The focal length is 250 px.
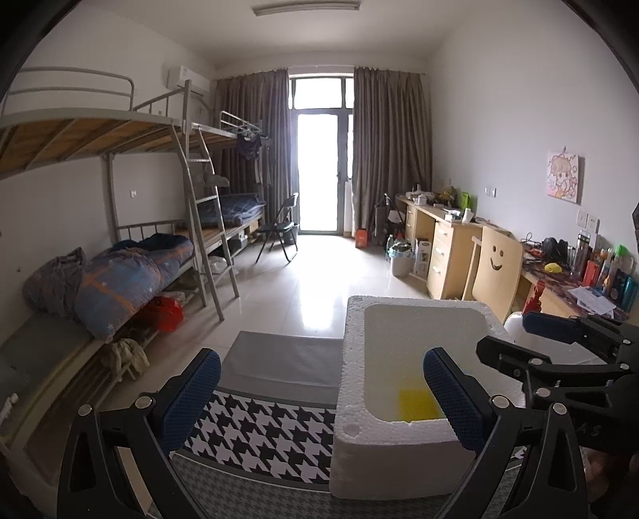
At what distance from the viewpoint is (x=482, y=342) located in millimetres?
125

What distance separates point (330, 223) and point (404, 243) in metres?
1.618

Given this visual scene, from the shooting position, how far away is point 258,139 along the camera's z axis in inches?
96.11

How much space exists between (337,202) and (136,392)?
3.507 metres

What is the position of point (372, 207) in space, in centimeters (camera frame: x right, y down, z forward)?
(74.9, -104.5, 345.5)

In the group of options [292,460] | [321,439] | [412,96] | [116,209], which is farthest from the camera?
[412,96]

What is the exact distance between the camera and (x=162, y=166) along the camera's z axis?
227.7 cm

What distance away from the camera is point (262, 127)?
3069 mm

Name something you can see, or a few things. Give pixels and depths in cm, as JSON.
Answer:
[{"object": "houndstooth desk", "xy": [264, 431], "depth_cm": 27.0}, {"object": "yellow sponge", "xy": [415, 403], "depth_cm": 27.1}, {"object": "foam box", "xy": [355, 383], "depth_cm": 16.1}]

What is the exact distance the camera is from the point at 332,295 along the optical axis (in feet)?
7.079

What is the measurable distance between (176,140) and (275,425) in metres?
1.697

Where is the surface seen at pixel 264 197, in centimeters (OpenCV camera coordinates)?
(-83.0, -119.7, 342.7)

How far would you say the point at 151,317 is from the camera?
1395 millimetres

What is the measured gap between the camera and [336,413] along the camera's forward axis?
13.8 cm

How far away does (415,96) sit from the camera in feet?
9.000

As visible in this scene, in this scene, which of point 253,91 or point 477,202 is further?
point 253,91

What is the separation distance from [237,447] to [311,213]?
12.324 ft

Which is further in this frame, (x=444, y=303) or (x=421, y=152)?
(x=421, y=152)
